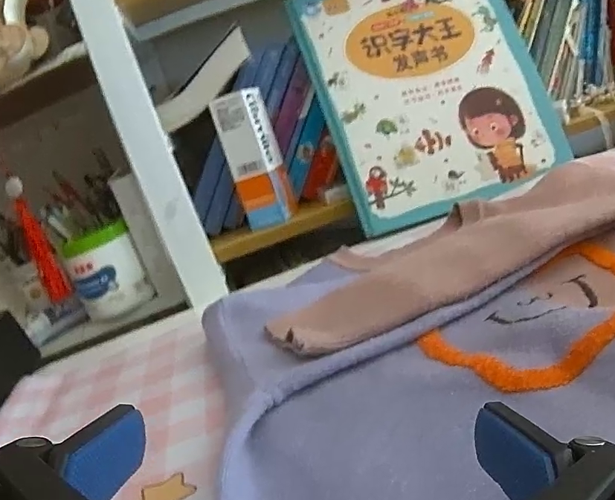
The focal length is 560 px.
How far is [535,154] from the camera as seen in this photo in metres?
0.552

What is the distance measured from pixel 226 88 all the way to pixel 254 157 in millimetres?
95

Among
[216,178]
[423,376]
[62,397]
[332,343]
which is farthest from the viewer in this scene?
[216,178]

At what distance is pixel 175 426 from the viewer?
1.059ft

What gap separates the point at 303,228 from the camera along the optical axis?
0.582 metres

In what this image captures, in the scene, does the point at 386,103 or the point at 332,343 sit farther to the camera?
the point at 386,103

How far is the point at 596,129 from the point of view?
605mm

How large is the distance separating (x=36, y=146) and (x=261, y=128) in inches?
16.98

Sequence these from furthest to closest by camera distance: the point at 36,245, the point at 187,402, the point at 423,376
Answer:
the point at 36,245
the point at 187,402
the point at 423,376

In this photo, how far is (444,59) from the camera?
56.9 cm

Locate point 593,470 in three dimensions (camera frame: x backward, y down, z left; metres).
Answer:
(-0.078, 0.036, -0.047)

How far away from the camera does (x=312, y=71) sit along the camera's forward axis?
1.894 feet

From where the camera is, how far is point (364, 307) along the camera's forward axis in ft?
1.128

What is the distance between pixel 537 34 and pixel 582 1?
0.350 ft

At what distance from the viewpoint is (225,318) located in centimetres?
40.6

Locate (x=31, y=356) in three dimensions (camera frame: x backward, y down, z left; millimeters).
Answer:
(-556, 115, 307)

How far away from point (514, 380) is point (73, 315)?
1.845ft

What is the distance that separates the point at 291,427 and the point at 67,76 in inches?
21.93

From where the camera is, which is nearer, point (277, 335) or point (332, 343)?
point (332, 343)

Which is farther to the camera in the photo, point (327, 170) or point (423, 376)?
point (327, 170)

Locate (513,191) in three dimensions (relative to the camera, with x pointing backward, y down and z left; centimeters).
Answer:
(-53.7, -6.1, -20.9)

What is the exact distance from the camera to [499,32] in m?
0.570

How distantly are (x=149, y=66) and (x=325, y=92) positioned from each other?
0.328 m
